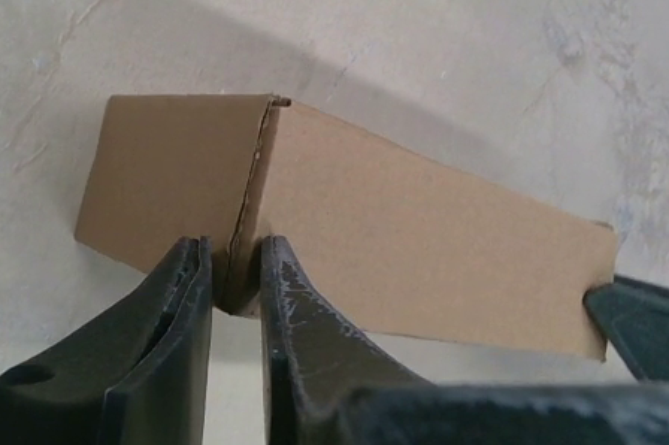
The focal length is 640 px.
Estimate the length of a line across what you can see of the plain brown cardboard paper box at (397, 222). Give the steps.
Actual size ≈ 20.0 cm
Edges: (88, 183), (615, 251)
Size in the image = √((615 - 88)² + (251 - 183)²) = 531 px
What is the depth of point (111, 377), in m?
0.070
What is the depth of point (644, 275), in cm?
47.8
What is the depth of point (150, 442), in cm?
6.7
